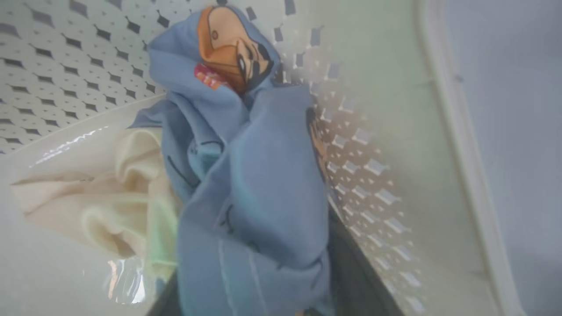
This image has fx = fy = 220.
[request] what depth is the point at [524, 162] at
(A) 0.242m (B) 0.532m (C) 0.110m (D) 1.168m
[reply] A
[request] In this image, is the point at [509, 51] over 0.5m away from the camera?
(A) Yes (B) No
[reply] B
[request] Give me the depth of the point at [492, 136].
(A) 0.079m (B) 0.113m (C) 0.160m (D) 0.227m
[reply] D
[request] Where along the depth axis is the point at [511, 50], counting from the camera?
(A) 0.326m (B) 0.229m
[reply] B
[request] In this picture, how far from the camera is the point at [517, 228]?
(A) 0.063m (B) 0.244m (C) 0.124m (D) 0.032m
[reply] B
